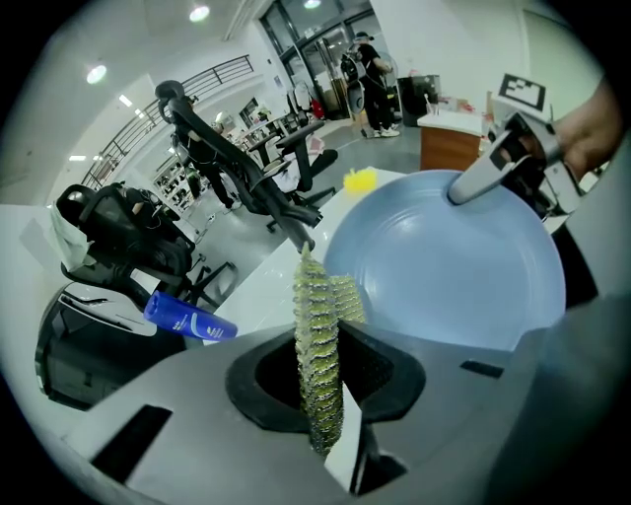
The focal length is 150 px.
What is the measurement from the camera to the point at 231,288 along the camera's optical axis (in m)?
1.063

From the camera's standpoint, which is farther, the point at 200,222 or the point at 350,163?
the point at 200,222

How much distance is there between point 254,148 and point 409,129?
2587mm

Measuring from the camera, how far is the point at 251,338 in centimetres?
7.6

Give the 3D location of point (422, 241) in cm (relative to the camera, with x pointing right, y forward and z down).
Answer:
(12.5, 16.0, -0.9)

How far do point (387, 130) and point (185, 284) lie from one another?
3196 mm

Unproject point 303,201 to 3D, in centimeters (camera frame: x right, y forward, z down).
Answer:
(-11.4, 100.3, -32.9)

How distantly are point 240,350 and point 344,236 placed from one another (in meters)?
0.148

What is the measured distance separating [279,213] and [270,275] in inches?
5.95

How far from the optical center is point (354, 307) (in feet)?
0.400

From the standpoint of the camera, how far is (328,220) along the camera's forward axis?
0.368m

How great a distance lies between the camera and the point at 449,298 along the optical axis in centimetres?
13.3

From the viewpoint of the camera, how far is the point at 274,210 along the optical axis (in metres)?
0.244

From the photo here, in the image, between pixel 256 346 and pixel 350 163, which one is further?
pixel 350 163

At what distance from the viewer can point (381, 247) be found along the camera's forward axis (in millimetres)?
178

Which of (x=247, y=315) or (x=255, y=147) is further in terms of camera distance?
(x=255, y=147)

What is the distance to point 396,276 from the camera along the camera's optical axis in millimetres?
165

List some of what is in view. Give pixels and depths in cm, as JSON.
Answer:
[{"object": "green-yellow scrubber", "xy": [320, 364], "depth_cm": 7.1}]
